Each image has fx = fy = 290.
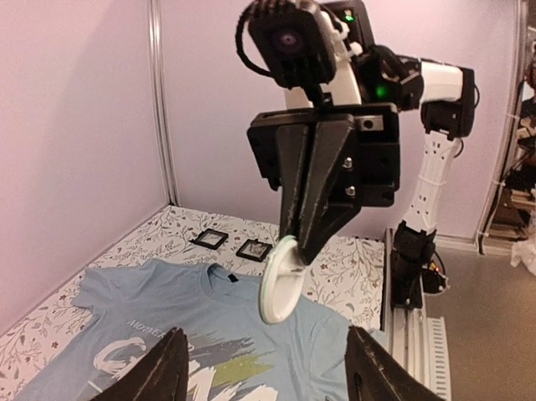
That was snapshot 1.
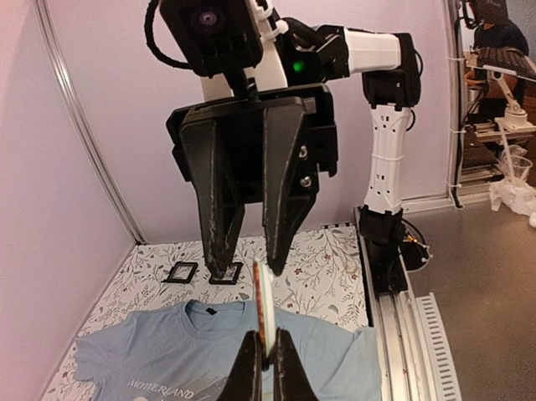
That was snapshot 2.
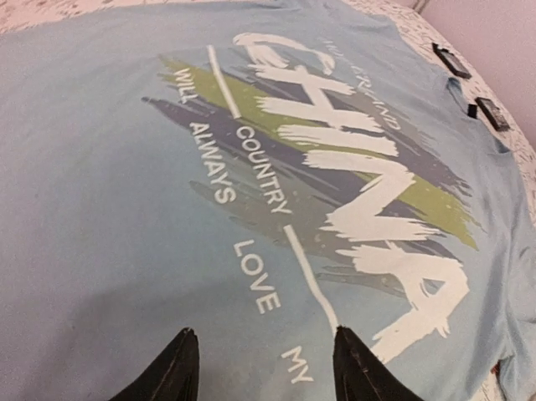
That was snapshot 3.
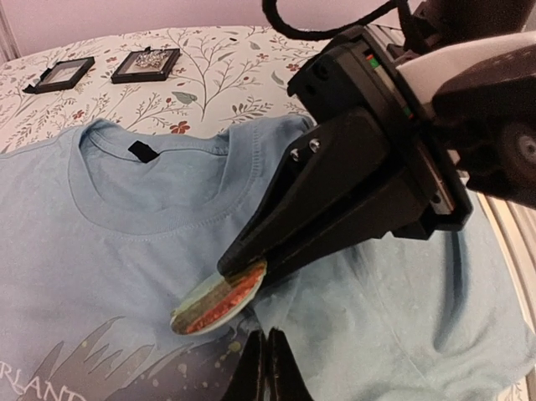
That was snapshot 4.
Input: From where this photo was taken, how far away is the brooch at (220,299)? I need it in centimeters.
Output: 9.2
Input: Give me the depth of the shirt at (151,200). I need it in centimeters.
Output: 18.8
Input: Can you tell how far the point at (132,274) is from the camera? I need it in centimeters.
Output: 15.5
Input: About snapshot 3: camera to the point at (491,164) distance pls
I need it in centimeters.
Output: 28.9
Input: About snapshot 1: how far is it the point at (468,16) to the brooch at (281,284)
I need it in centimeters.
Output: 76.4
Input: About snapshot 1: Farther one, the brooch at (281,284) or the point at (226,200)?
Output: point at (226,200)
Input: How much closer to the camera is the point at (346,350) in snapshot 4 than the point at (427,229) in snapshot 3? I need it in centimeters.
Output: 7.1
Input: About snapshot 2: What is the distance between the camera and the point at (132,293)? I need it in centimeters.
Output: 69.0
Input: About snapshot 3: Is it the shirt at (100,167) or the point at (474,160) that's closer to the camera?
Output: shirt at (100,167)
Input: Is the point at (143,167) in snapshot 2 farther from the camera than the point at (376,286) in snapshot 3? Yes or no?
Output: Yes
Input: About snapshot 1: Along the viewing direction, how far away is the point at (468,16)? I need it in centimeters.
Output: 47.2
